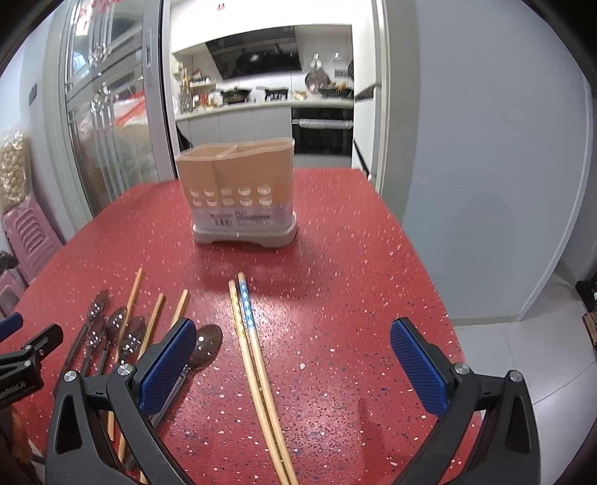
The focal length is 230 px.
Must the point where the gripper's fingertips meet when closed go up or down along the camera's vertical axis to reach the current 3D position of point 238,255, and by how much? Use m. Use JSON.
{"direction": "up", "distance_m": 0.036}

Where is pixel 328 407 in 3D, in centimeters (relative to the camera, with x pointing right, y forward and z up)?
(2.7, 14.3, -11.4)

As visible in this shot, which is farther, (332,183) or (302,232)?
(332,183)

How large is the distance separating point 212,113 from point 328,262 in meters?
2.133

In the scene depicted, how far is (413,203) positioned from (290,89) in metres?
2.152

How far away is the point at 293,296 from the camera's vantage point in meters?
0.237

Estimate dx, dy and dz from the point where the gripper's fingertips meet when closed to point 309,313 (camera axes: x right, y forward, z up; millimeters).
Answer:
(16, 90, -20)

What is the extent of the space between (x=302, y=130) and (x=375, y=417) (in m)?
2.008

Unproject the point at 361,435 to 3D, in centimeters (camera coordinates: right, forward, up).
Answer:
(5.0, 12.2, -13.0)

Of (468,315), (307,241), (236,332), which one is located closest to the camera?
(236,332)

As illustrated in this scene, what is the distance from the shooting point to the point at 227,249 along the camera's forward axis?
0.310m

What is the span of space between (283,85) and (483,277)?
2380mm

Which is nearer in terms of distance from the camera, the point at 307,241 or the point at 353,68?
the point at 307,241

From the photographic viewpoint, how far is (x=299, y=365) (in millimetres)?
175

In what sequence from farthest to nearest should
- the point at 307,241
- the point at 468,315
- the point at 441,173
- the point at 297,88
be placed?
the point at 297,88 → the point at 468,315 → the point at 441,173 → the point at 307,241

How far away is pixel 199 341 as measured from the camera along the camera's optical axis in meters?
0.187

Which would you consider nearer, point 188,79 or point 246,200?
point 246,200

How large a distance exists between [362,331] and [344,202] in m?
0.280

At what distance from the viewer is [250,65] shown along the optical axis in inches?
69.72

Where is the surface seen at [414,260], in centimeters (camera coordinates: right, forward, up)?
(16.0, 27.1, -0.8)

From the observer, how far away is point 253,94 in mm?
1834

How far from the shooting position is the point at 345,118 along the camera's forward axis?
64.25 inches

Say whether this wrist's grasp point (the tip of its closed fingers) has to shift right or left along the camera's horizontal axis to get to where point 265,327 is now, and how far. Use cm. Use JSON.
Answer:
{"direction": "left", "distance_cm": 2.6}

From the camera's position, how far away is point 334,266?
274 millimetres

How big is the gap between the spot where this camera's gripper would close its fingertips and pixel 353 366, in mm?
86

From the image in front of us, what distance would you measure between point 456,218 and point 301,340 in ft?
1.821

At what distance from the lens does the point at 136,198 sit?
0.538 m
